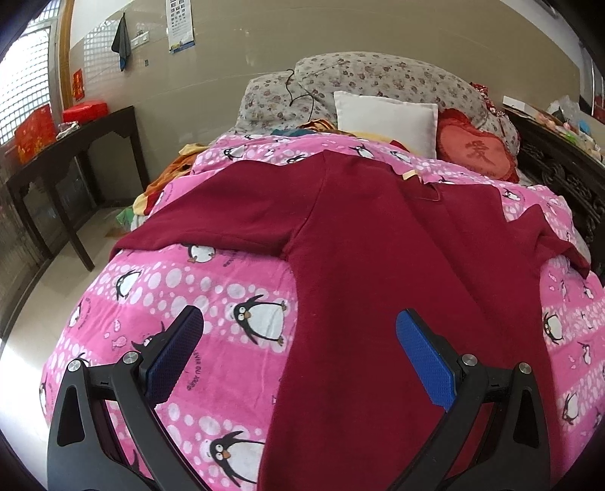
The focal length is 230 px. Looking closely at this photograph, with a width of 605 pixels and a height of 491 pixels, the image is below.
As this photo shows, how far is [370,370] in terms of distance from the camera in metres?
0.17

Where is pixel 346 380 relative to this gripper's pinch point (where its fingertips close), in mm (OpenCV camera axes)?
(38, 74, 35)

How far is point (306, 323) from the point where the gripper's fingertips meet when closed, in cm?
8.1

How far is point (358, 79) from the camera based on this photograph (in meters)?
0.72

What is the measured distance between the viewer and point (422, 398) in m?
0.14

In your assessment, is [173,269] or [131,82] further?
[131,82]

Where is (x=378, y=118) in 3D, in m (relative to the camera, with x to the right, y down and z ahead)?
(0.275, -0.448, 0.693)

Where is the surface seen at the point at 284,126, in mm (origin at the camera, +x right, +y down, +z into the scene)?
(-60, -471, 826)

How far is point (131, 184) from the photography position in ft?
4.88

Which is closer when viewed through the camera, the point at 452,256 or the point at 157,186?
the point at 452,256

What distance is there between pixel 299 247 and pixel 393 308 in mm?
116

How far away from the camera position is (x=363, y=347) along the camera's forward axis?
0.19 meters

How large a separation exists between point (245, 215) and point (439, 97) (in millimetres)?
954

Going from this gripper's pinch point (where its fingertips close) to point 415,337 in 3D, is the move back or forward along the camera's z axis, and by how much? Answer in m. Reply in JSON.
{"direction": "back", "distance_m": 0.045}

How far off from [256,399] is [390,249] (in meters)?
0.20

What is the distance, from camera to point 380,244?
246 millimetres

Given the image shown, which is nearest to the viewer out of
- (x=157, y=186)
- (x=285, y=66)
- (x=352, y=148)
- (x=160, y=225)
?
(x=160, y=225)

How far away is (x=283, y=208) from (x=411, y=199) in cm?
16.8

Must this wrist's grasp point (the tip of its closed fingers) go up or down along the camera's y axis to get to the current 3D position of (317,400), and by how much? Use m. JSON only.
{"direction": "down", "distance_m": 0.085}

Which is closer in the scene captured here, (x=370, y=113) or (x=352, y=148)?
(x=352, y=148)

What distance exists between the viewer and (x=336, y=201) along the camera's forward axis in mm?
280

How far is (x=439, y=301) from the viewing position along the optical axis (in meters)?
0.19

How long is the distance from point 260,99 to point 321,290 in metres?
0.88

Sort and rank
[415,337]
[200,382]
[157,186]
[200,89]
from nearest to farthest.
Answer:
[415,337], [200,382], [157,186], [200,89]

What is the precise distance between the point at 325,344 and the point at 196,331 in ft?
0.41

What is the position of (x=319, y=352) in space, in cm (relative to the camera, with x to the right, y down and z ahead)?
(1.7, 8.9, 18.4)

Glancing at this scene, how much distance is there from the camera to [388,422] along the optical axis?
134 mm
